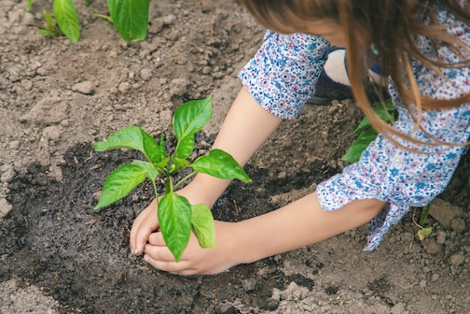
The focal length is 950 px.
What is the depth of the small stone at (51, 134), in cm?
102.2
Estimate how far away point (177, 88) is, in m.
1.074
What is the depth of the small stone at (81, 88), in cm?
106.5
